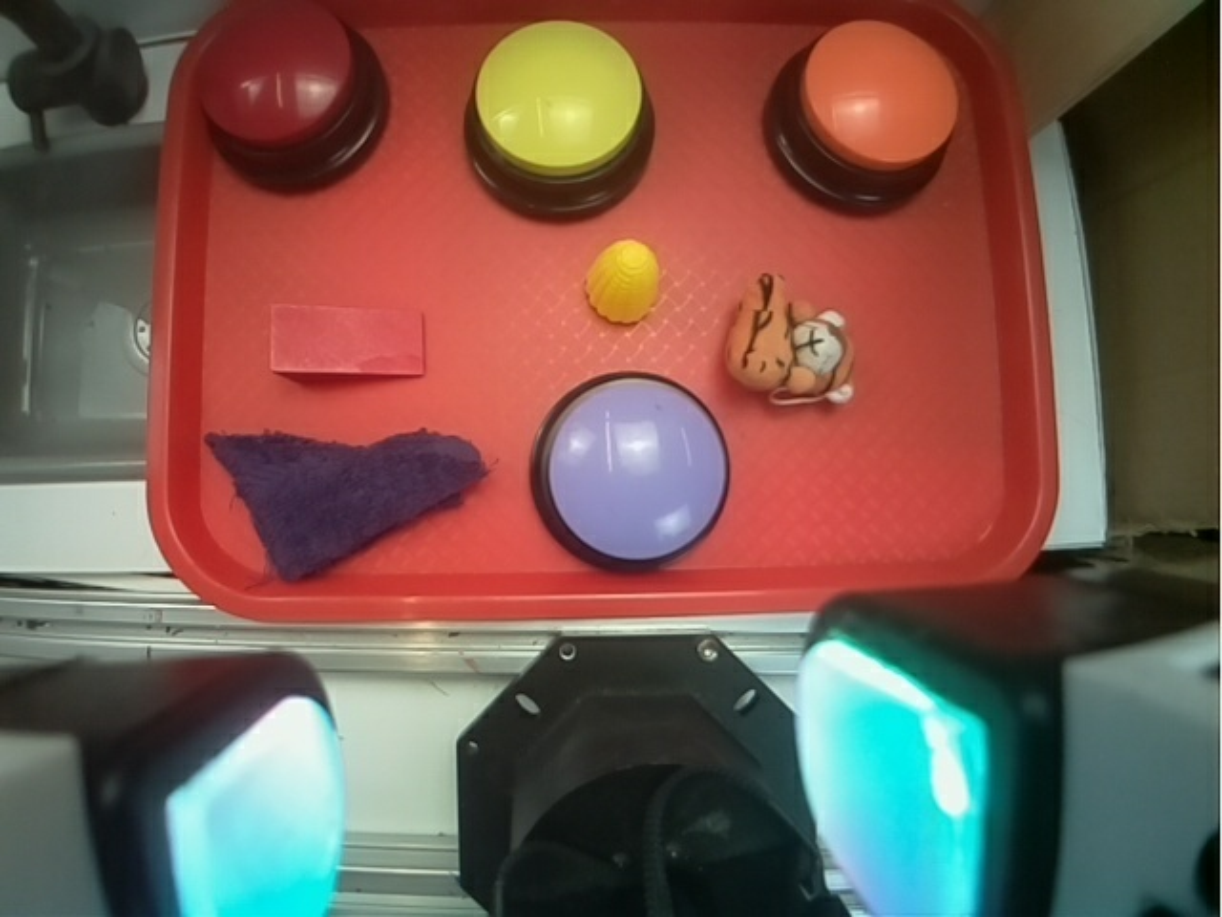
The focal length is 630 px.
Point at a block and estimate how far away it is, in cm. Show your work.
Position in the image: (346, 342)
Edges: (269, 339), (422, 344)
Apparent size = √((422 − 269)² + (344 − 339)²) = 153 px
Actual size ≈ 6.4 cm
Depth = focal length × actual size ÷ apparent size = 630 × 6.4 ÷ 153 = 26.4 cm
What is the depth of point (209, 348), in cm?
28.6
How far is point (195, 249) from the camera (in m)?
0.283
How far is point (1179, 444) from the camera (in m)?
0.263
